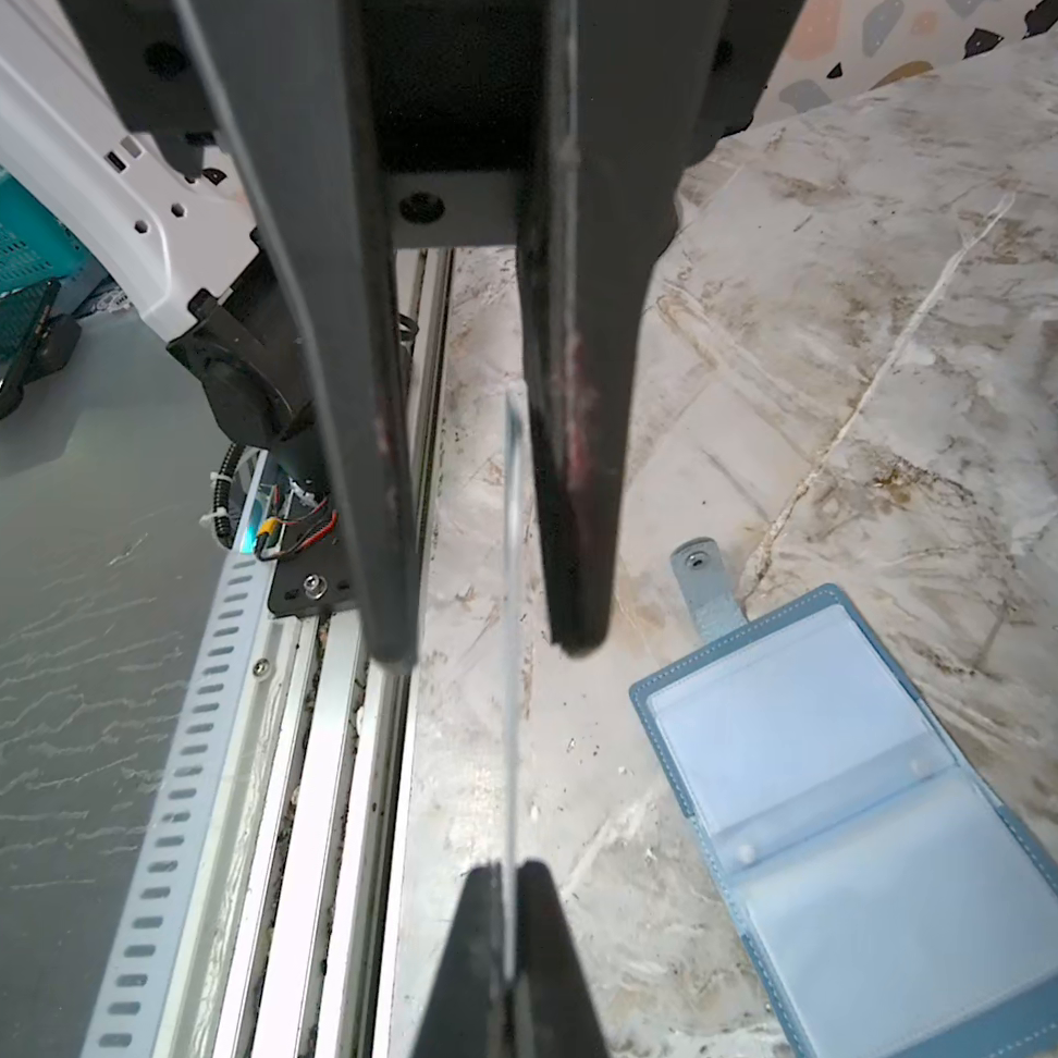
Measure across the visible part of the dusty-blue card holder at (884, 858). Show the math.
True size ~ 10.1 cm
Opposite edges: (712, 874), (961, 752)
Size in pixels = sqrt((961 - 712)**2 + (874 - 752)**2) = 277 px
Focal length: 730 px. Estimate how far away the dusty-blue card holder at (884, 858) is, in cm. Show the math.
Depth = focal length * true size / size in pixels = 730 * 10.1 / 277 = 26.6 cm
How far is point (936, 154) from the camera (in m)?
0.473
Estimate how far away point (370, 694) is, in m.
0.378
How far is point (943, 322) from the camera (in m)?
0.395
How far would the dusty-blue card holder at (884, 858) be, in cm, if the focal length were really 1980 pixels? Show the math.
Depth = focal length * true size / size in pixels = 1980 * 10.1 / 277 = 72.2 cm
